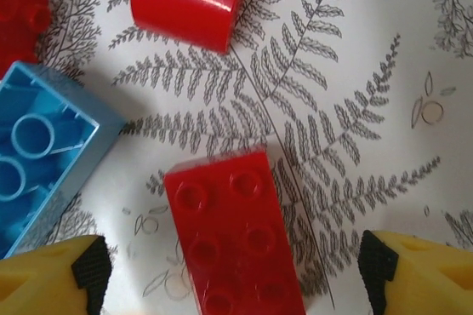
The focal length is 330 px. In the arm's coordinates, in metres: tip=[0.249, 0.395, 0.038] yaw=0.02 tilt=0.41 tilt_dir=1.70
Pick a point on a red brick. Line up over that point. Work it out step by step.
Red brick: pixel (232, 242)
Going straight down, the gripper lands at: (235, 240)
Gap right in the picture ≈ 0.000 m
Gap up in the picture ≈ -0.001 m
Picture right, in the arm's axes = (cos(yaw), sin(yaw)) = (cos(0.02), sin(0.02)) = (1.000, 0.020)
Picture up, in the arm's axes = (-sin(yaw), cos(yaw)) = (-0.020, 1.000)
Move = gap right × picture right + gap up × picture up = 0.000 × (1.000, 0.020) + (-0.001) × (-0.020, 1.000) = (0.000, -0.001) m
New position = tip + move = (0.249, 0.395) + (0.000, -0.001) = (0.249, 0.394) m
Length of the move = √(0.000² + (-0.001)²) = 0.001 m
Lined up before moving (within 0.02 m)? 0.001 < 0.02, so yes
